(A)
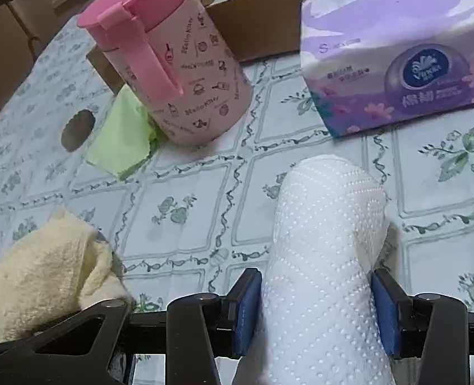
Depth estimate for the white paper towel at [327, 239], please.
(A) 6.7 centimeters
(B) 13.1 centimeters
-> B
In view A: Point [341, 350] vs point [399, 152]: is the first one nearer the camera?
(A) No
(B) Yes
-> B
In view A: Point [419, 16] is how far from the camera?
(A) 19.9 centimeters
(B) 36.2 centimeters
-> A
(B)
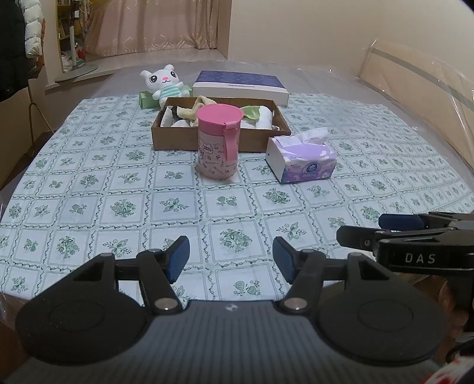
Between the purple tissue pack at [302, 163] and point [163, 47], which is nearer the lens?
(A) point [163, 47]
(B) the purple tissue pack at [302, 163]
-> B
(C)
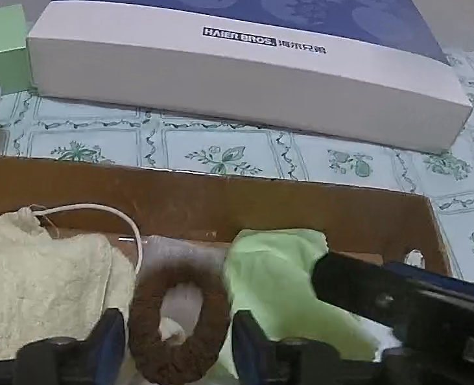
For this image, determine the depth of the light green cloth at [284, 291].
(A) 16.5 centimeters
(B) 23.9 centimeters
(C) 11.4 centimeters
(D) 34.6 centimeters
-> B
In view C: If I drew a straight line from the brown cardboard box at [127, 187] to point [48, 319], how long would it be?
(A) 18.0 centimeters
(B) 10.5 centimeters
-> B
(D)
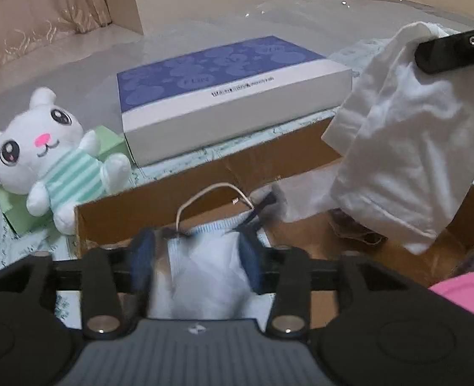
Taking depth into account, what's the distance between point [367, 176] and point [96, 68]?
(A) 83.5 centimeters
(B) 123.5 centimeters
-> A
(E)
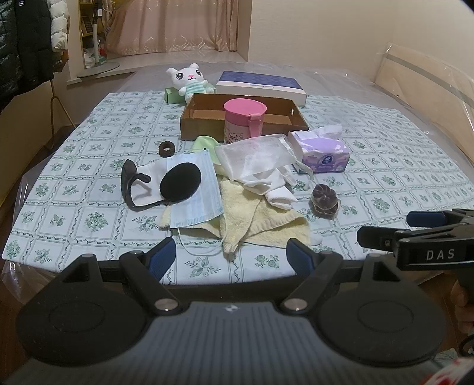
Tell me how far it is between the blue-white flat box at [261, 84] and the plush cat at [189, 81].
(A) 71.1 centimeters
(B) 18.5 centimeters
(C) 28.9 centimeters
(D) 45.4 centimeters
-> C
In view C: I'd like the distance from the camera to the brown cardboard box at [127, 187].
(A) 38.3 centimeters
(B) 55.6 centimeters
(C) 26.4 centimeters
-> C
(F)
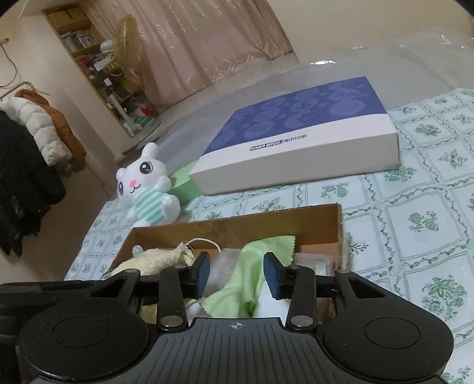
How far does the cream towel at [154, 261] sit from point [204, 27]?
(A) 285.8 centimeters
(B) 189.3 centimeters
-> B
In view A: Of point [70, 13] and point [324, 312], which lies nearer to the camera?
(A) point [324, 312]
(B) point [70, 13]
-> A
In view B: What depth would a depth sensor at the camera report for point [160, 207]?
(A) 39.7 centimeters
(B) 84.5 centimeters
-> A
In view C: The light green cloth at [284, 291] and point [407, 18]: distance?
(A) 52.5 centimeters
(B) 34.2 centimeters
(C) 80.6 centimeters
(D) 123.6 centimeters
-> B
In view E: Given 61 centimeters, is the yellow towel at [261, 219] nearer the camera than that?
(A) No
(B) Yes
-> B
